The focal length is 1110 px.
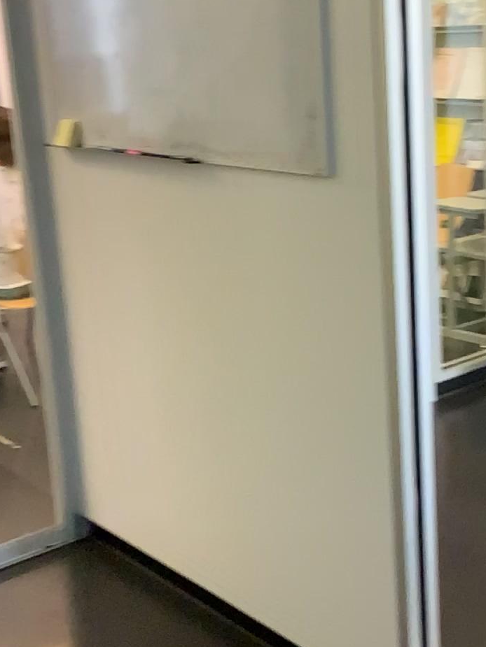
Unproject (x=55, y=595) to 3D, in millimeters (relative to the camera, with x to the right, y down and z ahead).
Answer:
(-540, 789, 3339)

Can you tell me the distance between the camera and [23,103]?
3328 millimetres

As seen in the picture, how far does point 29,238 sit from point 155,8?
1.00 m

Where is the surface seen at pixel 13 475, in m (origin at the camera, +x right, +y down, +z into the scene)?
(-0.83, 0.55, 4.18)

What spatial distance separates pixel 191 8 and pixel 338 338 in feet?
2.80

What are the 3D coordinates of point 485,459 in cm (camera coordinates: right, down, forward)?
(86, 48, 393)

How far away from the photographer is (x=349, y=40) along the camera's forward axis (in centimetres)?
219

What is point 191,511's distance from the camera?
3.13 meters

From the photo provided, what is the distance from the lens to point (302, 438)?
8.60 ft

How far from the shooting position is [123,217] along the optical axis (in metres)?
3.08

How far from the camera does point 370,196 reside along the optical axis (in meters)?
2.27

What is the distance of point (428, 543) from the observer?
8.18ft

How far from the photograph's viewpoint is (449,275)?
476 cm

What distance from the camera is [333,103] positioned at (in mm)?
2273
